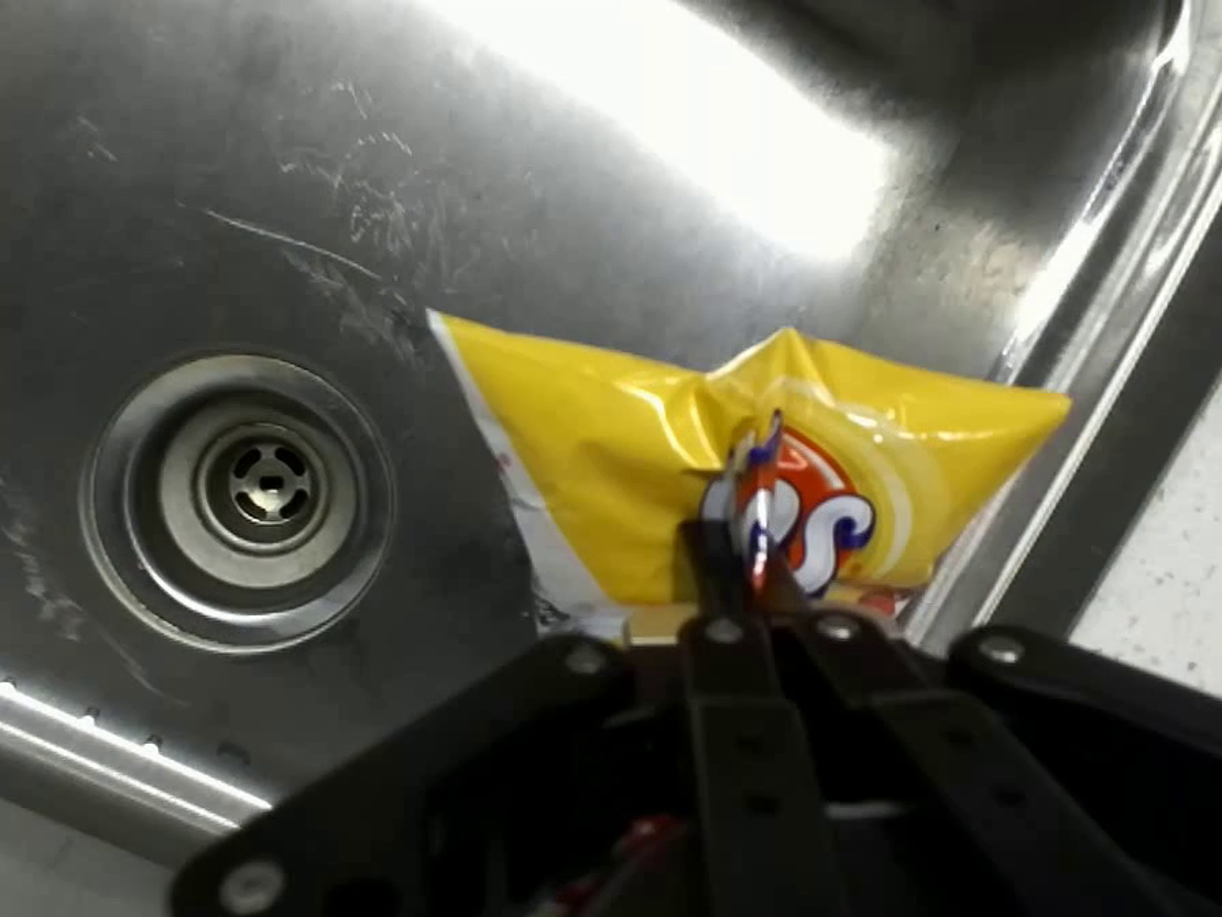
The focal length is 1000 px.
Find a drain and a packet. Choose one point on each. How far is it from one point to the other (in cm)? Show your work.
Drain: at (240, 506), depth ~ 38.7 cm
Packet: at (823, 445), depth ~ 15.9 cm
Difference in the image plane ~ 16.2 cm
Depth difference = 38.7 - 15.9 = 22.8 cm
Total distance = sqrt(difference in the image plane**2 + depth difference**2) = sqrt(16.2**2 + 22.8**2) = 28.0 cm
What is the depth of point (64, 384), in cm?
36.3
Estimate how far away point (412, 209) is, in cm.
36.1
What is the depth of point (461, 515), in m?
0.38
